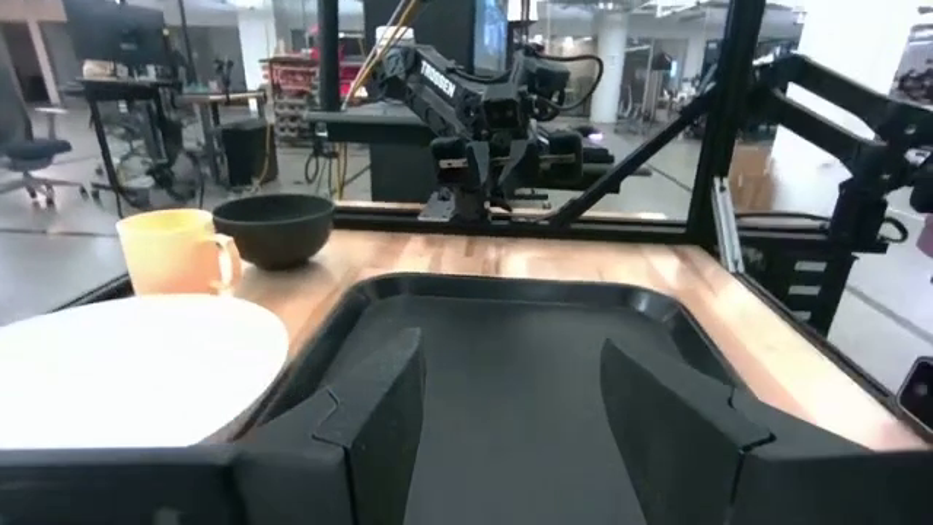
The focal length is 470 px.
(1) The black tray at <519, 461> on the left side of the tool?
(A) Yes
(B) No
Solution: B
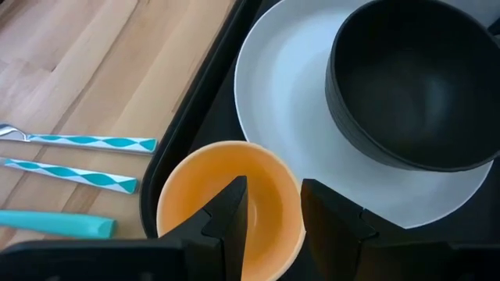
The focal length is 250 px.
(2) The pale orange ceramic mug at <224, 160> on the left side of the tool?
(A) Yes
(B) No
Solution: A
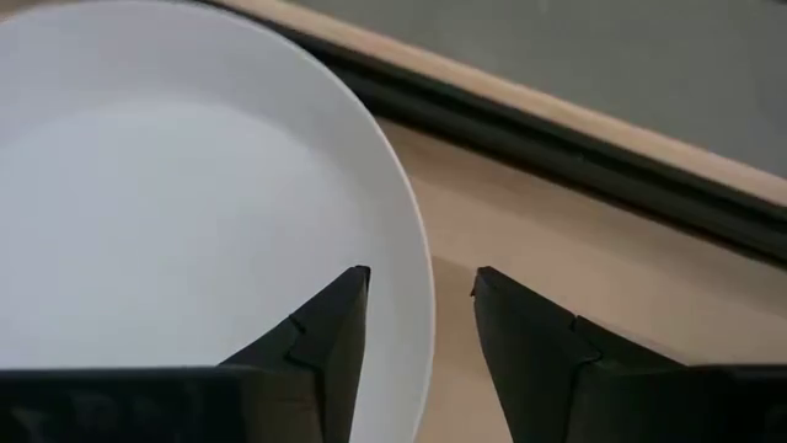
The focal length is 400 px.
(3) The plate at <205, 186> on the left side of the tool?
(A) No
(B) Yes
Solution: B
